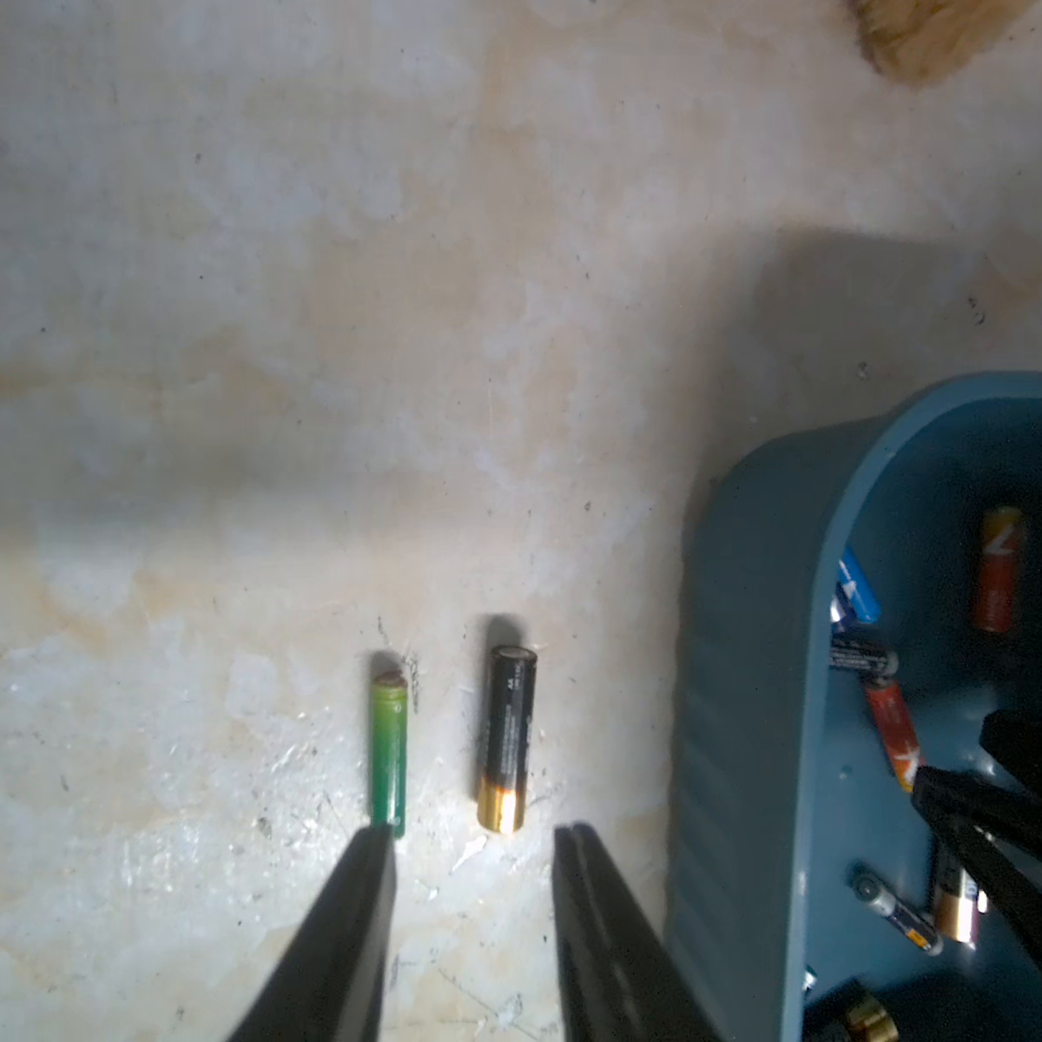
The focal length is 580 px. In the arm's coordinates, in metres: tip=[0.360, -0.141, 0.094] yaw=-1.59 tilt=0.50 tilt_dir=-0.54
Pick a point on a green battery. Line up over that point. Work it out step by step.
Green battery: pixel (391, 685)
Going straight down, the gripper lands at: (418, 694)
Error right in the image ≈ -0.008 m
Error up in the image ≈ 0.006 m
Image right, in the arm's axes = (cos(yaw), sin(yaw)) = (cos(-1.59), sin(-1.59)) = (-0.019, -1.000)
Image up, in the arm's axes = (-sin(yaw), cos(yaw)) = (1.000, -0.019)
Move = error right × image right + error up × image up = -0.008 × (-0.019, -1.000) + 0.006 × (1.000, -0.019) = (0.006, 0.008) m
Goal = tip + move = (0.360, -0.141) + (0.006, 0.008) = (0.366, -0.133) m
Distance to move = √(0.006² + 0.008²) = 0.010 m
Lined up already (within 0.02 m)? 0.010 < 0.02, so yes
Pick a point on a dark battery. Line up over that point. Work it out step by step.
Dark battery: pixel (501, 801)
Going straight down, the gripper lands at: (418, 694)
Error right in the image ≈ 0.023 m
Error up in the image ≈ -0.028 m
Image right, in the arm's axes = (cos(yaw), sin(yaw)) = (cos(-1.59), sin(-1.59)) = (-0.019, -1.000)
Image up, in the arm's axes = (-sin(yaw), cos(yaw)) = (1.000, -0.019)
Move = error right × image right + error up × image up = 0.023 × (-0.019, -1.000) + (-0.028) × (1.000, -0.019) = (-0.028, -0.022) m
Goal = tip + move = (0.360, -0.141) + (-0.028, -0.022) = (0.332, -0.163) m
Distance to move = √((-0.028)² + (-0.022)²) = 0.036 m
Lined up already (within 0.02 m)? 0.036 ≥ 0.02, so no
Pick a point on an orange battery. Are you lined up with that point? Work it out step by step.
Orange battery: pixel (1005, 523)
Going straight down, the gripper lands at: (418, 694)
Error right in the image ≈ 0.209 m
Error up in the image ≈ 0.044 m
Image right, in the arm's axes = (cos(yaw), sin(yaw)) = (cos(-1.59), sin(-1.59)) = (-0.019, -1.000)
Image up, in the arm's axes = (-sin(yaw), cos(yaw)) = (1.000, -0.019)
Move = error right × image right + error up × image up = 0.209 × (-0.019, -1.000) + 0.044 × (1.000, -0.019) = (0.040, -0.210) m
Goal = tip + move = (0.360, -0.141) + (0.040, -0.210) = (0.400, -0.351) m
Distance to move = √(0.040² + (-0.210)²) = 0.214 m
Lined up (within 0.02 m)? 0.214 ≥ 0.02, so no
